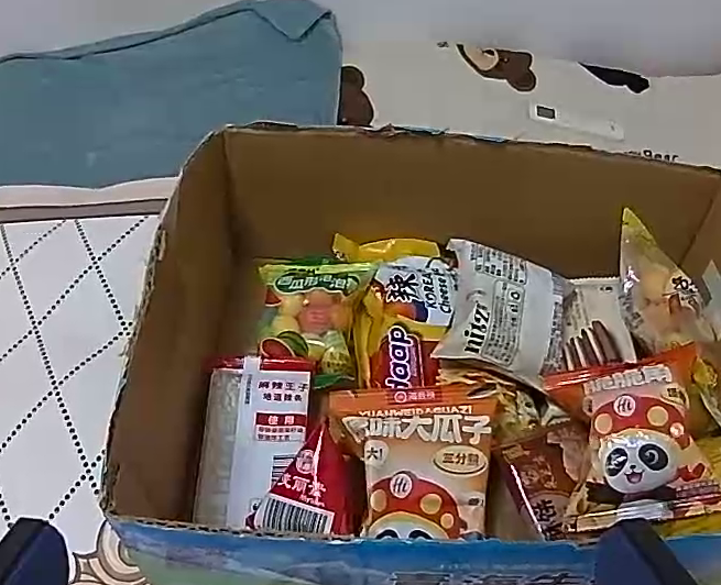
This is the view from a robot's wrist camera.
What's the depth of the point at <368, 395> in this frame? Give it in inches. about 11.9 in
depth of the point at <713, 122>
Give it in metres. about 0.975 m
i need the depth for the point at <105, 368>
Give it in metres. about 0.359 m
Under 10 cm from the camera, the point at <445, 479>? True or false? false
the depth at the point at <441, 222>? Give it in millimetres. about 402 mm
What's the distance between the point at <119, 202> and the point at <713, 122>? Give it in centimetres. about 94.2 cm
